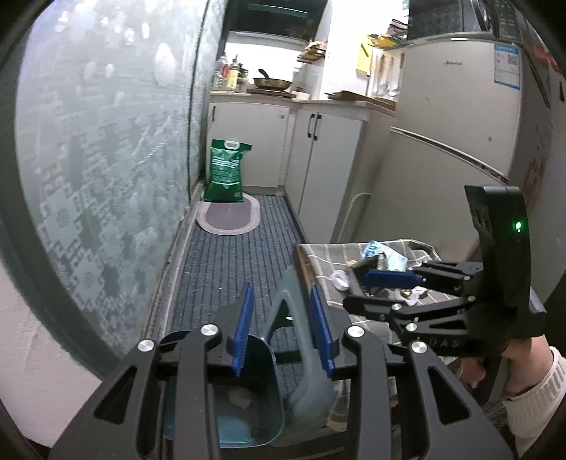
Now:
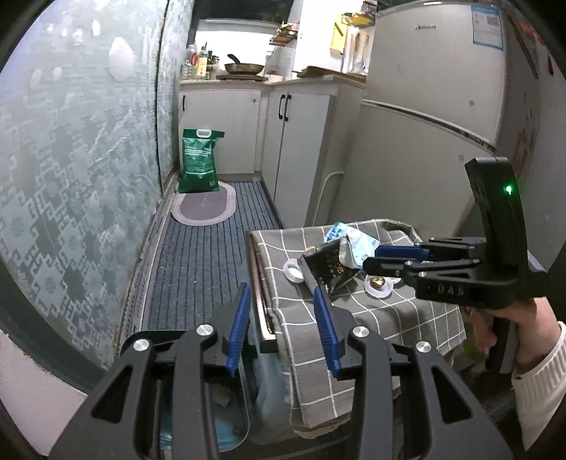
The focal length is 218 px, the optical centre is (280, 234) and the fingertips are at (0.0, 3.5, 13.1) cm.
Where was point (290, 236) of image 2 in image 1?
[334, 251]
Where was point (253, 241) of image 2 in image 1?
[303, 253]
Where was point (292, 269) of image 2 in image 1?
[338, 279]
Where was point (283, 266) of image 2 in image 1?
[331, 276]
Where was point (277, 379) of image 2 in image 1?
[319, 380]
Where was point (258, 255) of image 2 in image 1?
[309, 265]
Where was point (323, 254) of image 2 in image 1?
[365, 267]
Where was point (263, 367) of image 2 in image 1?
[308, 369]
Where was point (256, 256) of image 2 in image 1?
[307, 266]
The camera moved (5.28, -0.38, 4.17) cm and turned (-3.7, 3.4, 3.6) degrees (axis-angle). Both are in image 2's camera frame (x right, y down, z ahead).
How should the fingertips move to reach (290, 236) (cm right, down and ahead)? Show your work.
Match in image 1: (334, 251)
Lens distortion: small
With the camera's turn undone = (334, 251) rotated by (3.7, -3.4, -3.6) degrees = (321, 234)
Shift in x = 321 - 290 = 31 px
Pixels from centre = 321 - 280 = 41 px
Depth = (focal length × move right - pixels from centre × move ahead) / shift = (218 × 5.28 - 41 × 4.17) / 31 = (1151.04 - 170.97) / 31 = 980.07 / 31 = 31.6 cm
Right of the camera = (x - centre x) × depth / focal length = (290 - 280) × 31.6 / 218 = 1.4 cm
Down from the camera = (y - centre y) × depth / focal length = (236 - 234) × 31.6 / 218 = 0.3 cm
From the fingertips = (right, down, depth) - fingertips = (1.4, 0.3, 31.6) - (0.0, 3.5, 13.1) = (1.4, -3.2, 18.5) cm
If I closed now, would that point be between the fingertips? no
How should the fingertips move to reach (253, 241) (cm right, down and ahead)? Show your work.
Match in image 1: (303, 253)
Lens distortion: small
With the camera's turn undone = (303, 253) rotated by (3.7, -3.4, -3.6) degrees = (291, 238)
Shift in x = 291 - 253 = 38 px
Pixels from centre = 291 - 280 = 11 px
Depth = (focal length × move right - pixels from centre × move ahead) / shift = (218 × 5.28 - 11 × 4.17) / 38 = (1151.04 - 45.87) / 38 = 1105.17 / 38 = 29.1 cm
Right of the camera = (x - centre x) × depth / focal length = (253 - 280) × 29.1 / 218 = -3.6 cm
Down from the camera = (y - centre y) × depth / focal length = (241 - 234) × 29.1 / 218 = 0.9 cm
From the fingertips = (right, down, depth) - fingertips = (-3.6, 0.9, 29.1) - (0.0, 3.5, 13.1) = (-3.6, -2.6, 16.0) cm
If I closed now, would that point be between the fingertips? no
